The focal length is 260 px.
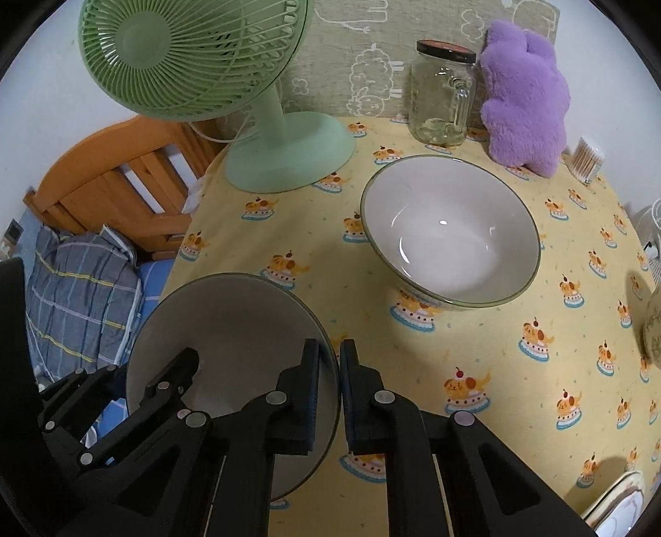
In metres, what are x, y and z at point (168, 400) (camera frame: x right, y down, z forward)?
(-0.077, 0.061, 0.092)

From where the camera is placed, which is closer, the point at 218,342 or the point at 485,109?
the point at 218,342

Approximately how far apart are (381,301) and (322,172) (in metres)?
0.16

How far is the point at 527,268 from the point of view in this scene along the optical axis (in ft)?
0.41

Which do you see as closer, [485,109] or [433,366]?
[433,366]

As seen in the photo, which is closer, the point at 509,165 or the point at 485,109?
the point at 485,109

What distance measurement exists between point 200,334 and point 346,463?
0.423 ft

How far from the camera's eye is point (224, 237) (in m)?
0.24

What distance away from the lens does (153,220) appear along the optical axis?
0.57 m

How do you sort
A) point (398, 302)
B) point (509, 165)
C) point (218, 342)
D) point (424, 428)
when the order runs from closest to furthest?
1. point (424, 428)
2. point (218, 342)
3. point (398, 302)
4. point (509, 165)

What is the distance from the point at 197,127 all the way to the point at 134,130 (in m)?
0.15

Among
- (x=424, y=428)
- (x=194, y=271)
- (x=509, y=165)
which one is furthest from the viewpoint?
(x=509, y=165)

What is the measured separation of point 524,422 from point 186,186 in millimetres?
660

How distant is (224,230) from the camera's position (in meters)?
0.25

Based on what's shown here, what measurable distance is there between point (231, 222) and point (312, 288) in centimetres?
12.0

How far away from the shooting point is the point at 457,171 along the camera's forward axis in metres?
0.17

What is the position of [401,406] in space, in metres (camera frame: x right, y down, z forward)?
(0.022, 0.043, 0.070)

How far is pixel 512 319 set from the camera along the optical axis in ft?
0.56

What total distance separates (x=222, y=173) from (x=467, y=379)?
353 millimetres

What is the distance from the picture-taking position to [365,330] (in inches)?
7.26

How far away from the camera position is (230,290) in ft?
0.45

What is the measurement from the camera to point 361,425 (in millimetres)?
67

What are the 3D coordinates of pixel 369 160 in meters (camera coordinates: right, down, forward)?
(0.046, -0.128, 0.283)
